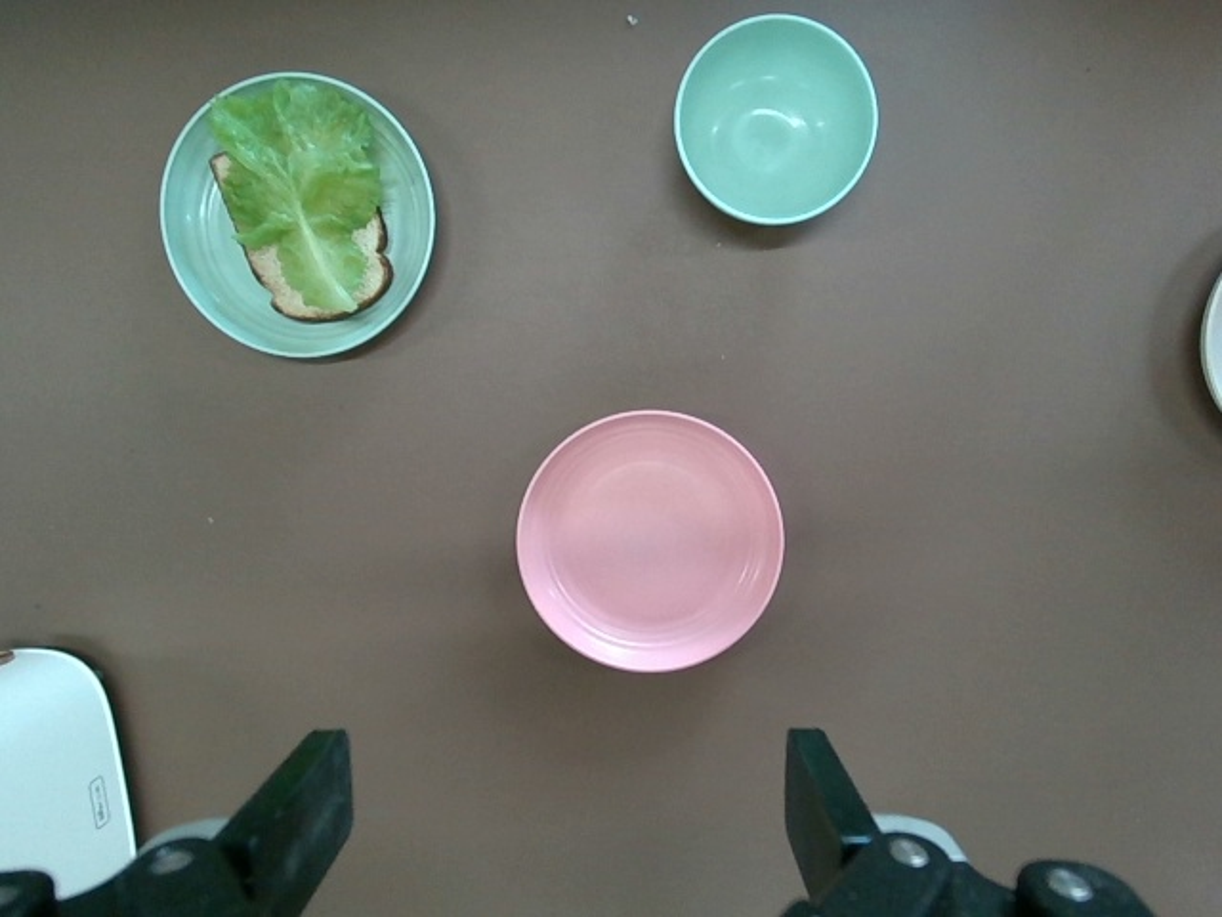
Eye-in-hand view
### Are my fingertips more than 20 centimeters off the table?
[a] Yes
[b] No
a

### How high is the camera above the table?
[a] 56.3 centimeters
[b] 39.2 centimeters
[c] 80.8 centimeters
a

